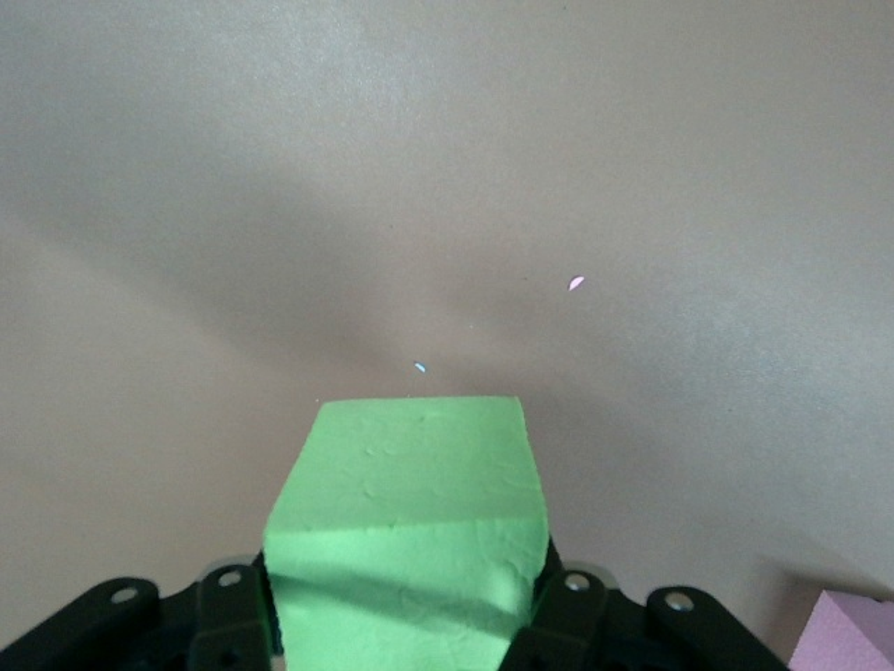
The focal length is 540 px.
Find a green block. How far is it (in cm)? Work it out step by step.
Pixel: (408, 534)
Opposite edges: (264, 534), (548, 534)
Size in the image = 548 - 264 = 284 px
Physical size ≈ 5.9 cm
Distance from the camera = focal length * physical size / size in the image = 540 * 5.9 / 284 = 11.2 cm
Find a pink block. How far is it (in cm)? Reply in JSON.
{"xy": [848, 635], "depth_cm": 29.5}
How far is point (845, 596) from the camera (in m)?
0.316
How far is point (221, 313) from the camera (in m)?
0.286
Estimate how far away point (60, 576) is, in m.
0.340
